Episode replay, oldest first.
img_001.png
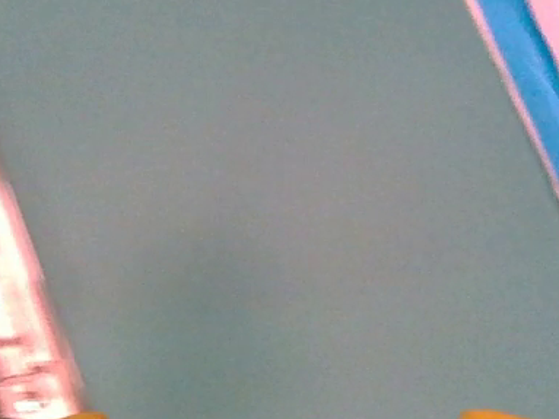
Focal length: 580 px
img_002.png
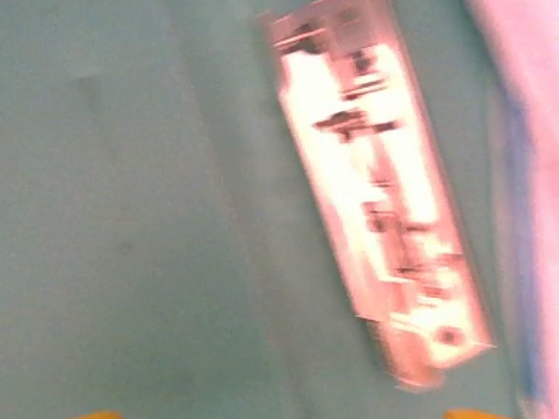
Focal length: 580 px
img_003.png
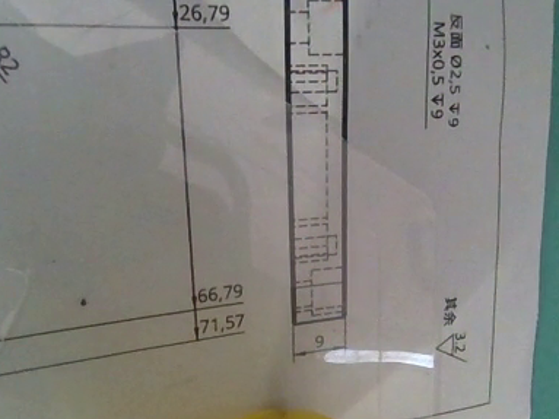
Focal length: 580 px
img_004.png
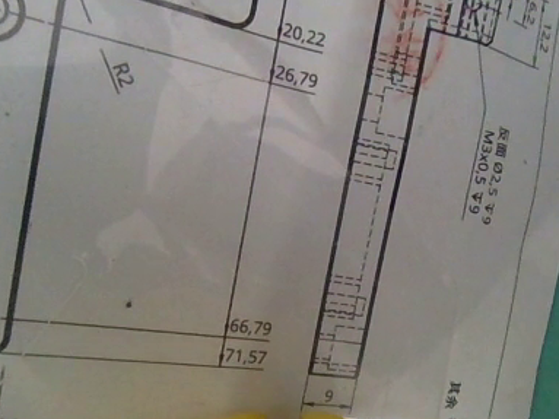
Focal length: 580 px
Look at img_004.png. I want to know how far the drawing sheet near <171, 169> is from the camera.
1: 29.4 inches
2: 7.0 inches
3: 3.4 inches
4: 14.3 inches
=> 3
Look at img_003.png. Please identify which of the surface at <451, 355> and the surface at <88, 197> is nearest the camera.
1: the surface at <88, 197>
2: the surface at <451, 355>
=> 1
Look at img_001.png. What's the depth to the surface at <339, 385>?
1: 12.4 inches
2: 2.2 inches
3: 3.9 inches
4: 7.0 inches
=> 4
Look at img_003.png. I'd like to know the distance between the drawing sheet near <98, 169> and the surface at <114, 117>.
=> 0.3 inches
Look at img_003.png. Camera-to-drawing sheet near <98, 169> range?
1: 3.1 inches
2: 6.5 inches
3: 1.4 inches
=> 1
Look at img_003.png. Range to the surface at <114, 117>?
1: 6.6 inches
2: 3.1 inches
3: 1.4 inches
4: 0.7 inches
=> 2
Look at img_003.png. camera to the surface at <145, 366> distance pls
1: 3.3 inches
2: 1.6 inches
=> 1
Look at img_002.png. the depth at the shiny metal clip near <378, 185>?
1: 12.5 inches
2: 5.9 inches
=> 2
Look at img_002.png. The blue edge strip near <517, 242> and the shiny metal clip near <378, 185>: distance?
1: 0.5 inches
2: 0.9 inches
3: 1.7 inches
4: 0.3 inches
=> 3
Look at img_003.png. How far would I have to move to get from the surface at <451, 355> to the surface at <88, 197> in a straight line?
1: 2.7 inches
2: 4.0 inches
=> 1
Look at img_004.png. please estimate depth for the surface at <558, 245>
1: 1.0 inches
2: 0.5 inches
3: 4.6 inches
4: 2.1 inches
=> 3
